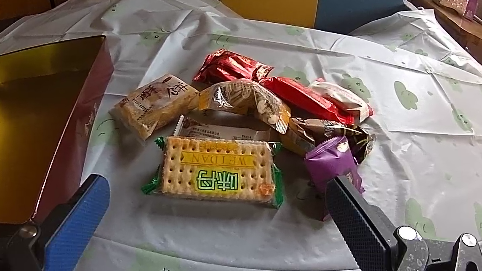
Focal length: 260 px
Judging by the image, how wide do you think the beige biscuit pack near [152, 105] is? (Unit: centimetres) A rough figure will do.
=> 8 cm.
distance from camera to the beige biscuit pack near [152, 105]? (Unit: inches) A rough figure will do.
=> 10 in.
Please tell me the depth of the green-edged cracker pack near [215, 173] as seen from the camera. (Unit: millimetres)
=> 197 mm.
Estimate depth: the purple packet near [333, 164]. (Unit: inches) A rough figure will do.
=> 7 in.
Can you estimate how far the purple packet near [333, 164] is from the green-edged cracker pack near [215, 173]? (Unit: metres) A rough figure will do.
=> 0.09 m.
